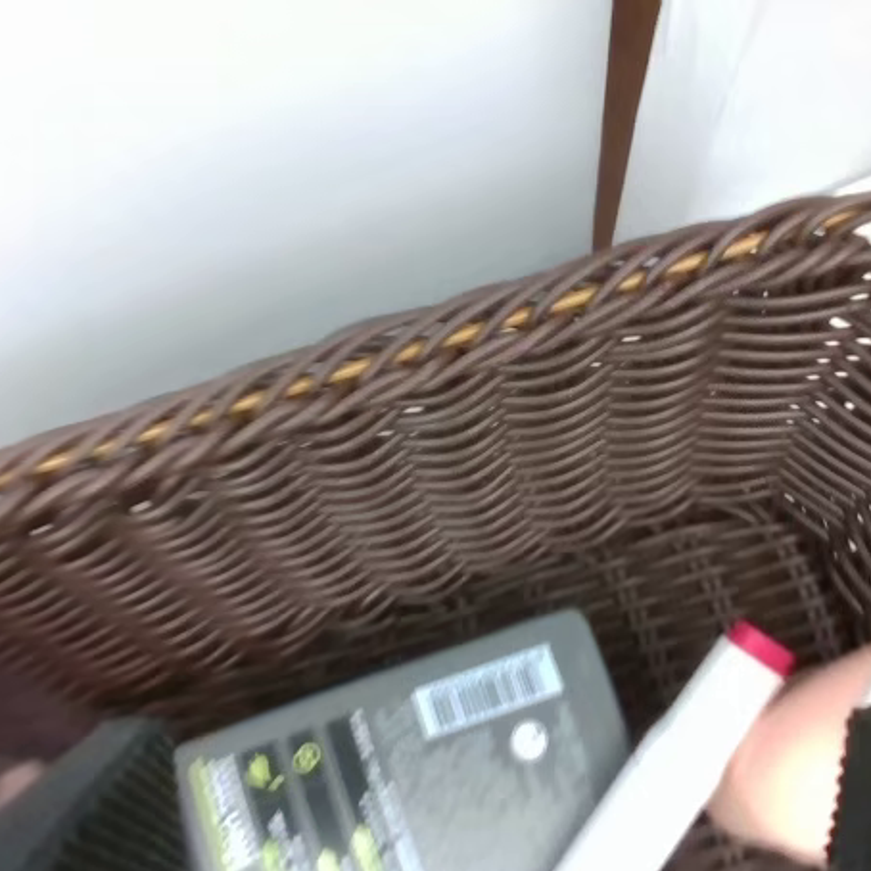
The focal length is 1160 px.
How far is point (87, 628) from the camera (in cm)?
27.6
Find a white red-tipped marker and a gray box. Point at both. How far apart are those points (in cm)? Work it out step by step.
White red-tipped marker: pixel (664, 777), depth ≈ 23.4 cm
Gray box: pixel (407, 787), depth ≈ 25.5 cm
Gap across the image ≈ 5.3 cm
Depth gap = 25.5 − 23.4 = 2.1 cm
Distance = √(gap across the image² + depth gap²) = √(5.3² + 2.1²) = 5.7 cm
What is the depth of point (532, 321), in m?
0.23
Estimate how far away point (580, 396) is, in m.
0.25
